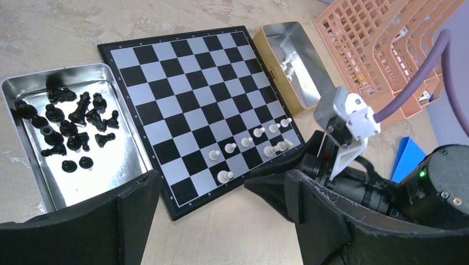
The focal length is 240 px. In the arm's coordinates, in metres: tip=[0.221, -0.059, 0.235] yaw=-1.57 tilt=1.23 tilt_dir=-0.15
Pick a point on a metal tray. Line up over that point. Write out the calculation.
Metal tray: pixel (121, 160)
Going straight down, the gripper lands at: (169, 203)
Gap right in the image ≈ -0.070 m
Gap up in the image ≈ 0.055 m
Image right, in the arm's axes = (cos(yaw), sin(yaw)) = (cos(-1.57), sin(-1.57)) = (0.001, -1.000)
Image up, in the arm's axes = (-sin(yaw), cos(yaw)) = (1.000, 0.001)
Move = gap right × image right + gap up × image up = -0.070 × (0.001, -1.000) + 0.055 × (1.000, 0.001) = (0.055, 0.070) m
New position = tip + move = (0.221, -0.059) + (0.055, 0.070) = (0.276, 0.011) m
Distance to move = √(0.055² + 0.070²) = 0.089 m
Lined up before the move (within 0.02 m)? 0.089 ≥ 0.02, so no
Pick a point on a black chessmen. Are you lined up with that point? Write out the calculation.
Black chessmen: pixel (77, 115)
Going straight down, the gripper lands at: (169, 203)
Gap right in the image ≈ -0.132 m
Gap up in the image ≈ 0.104 m
Image right, in the arm's axes = (cos(yaw), sin(yaw)) = (cos(-1.57), sin(-1.57)) = (0.001, -1.000)
Image up, in the arm's axes = (-sin(yaw), cos(yaw)) = (1.000, 0.001)
Move = gap right × image right + gap up × image up = -0.132 × (0.001, -1.000) + 0.104 × (1.000, 0.001) = (0.104, 0.132) m
New position = tip + move = (0.221, -0.059) + (0.104, 0.132) = (0.325, 0.073) m
Distance to move = √(0.104² + 0.132²) = 0.168 m
Lined up (within 0.02 m)? 0.168 ≥ 0.02, so no
